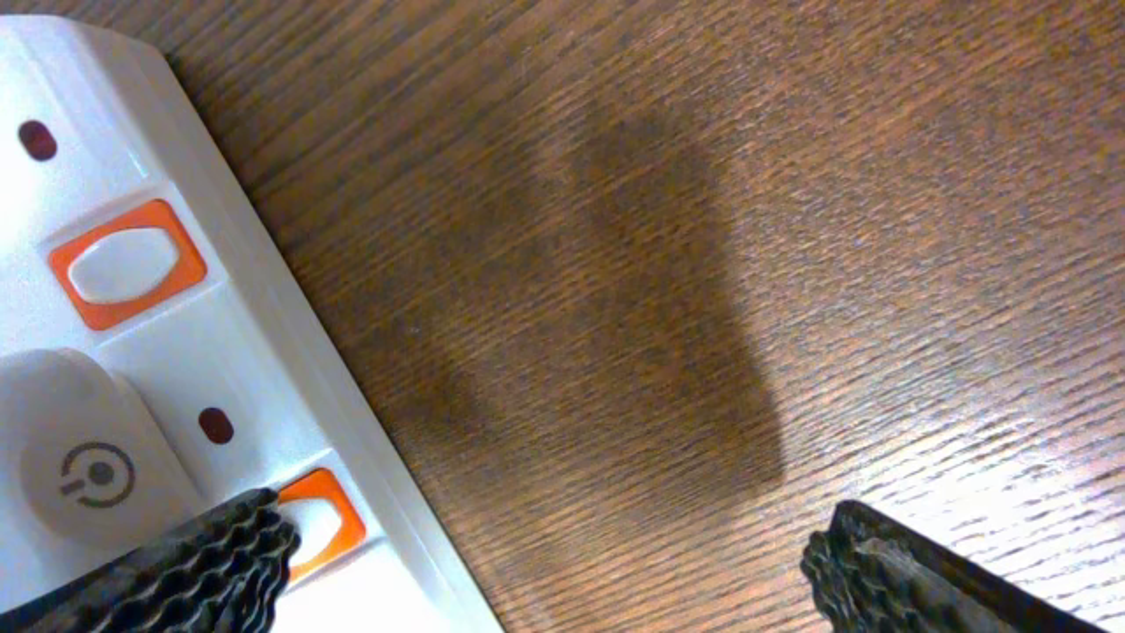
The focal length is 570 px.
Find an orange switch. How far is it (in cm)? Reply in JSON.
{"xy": [313, 494], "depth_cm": 10.2}
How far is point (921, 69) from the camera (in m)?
0.094
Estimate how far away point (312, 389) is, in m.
0.105
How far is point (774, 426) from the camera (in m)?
0.109
